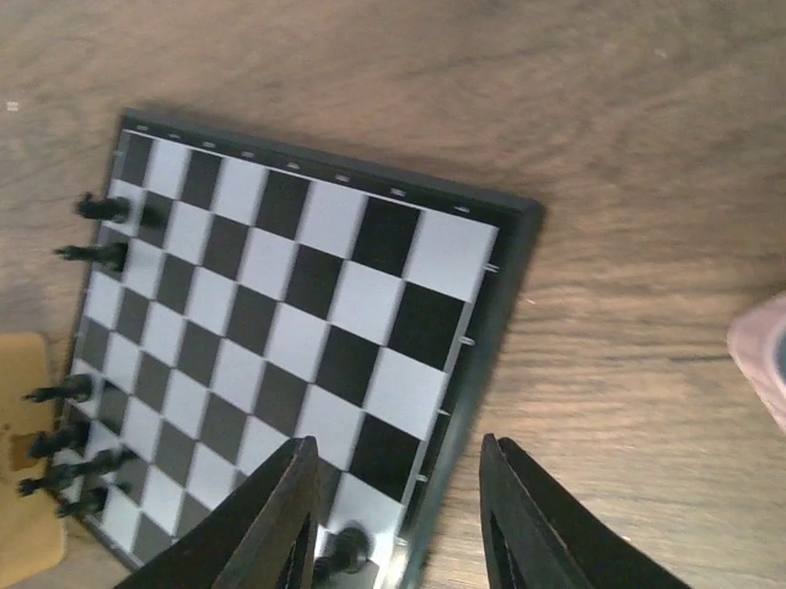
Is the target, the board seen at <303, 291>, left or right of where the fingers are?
left

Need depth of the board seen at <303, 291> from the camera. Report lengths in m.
0.239 metres

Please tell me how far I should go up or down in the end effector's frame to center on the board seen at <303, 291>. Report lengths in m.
down by 0.028 metres

